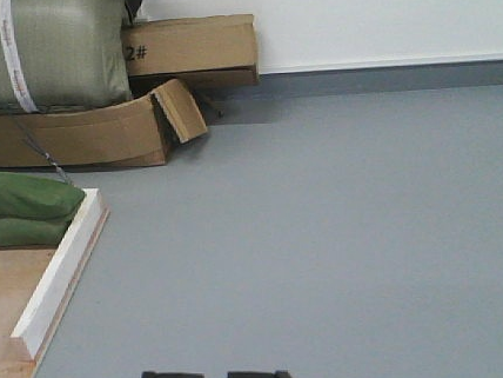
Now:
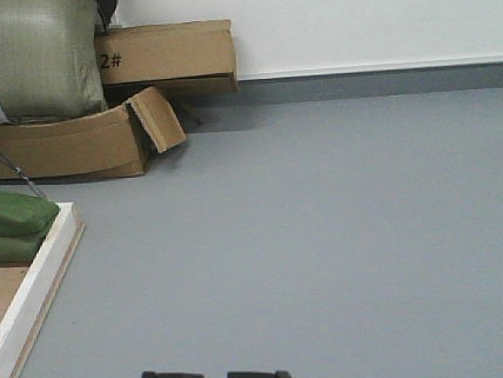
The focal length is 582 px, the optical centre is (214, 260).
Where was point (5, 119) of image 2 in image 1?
[34, 108]
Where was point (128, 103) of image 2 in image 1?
[153, 93]
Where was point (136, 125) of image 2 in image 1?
[160, 115]
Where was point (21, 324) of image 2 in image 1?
[49, 301]
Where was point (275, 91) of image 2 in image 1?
[296, 85]
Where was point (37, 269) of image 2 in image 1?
[63, 251]
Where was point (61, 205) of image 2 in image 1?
[87, 191]
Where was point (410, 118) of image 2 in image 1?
[429, 112]
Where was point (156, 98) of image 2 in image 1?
[180, 89]
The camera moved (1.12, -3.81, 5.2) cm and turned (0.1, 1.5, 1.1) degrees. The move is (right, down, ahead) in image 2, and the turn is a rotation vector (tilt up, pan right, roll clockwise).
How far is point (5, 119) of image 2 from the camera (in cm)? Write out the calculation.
Match in image 1: (34, 108)
Lens distortion: small
With the camera's turn undone = (34, 108) rotated by (-0.1, -1.5, -1.1) degrees = (14, 111)
Disparity in x = 14 - 5 = 9 px, too small to triangulate
Depth by eye ~ 193.6 cm
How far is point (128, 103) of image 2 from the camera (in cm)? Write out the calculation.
Match in image 1: (153, 93)
Lens distortion: small
With the camera's turn undone = (153, 93) rotated by (-0.1, -1.5, -1.1) degrees = (134, 95)
Disparity in y = 95 - 103 = -8 px, too small to triangulate
Depth by eye ~ 198.2 cm
